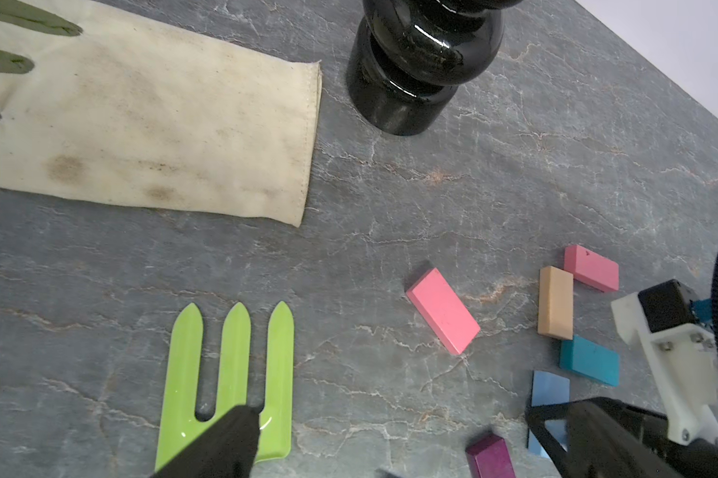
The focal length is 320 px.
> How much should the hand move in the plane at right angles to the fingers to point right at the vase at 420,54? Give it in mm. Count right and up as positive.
[10, 93]
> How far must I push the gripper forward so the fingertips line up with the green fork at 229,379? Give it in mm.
79
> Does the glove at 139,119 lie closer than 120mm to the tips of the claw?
no
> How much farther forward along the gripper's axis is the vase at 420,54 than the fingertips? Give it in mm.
176
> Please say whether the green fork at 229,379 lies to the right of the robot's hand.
no
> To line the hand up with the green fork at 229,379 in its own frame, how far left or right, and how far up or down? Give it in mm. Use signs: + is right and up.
[-107, -74]
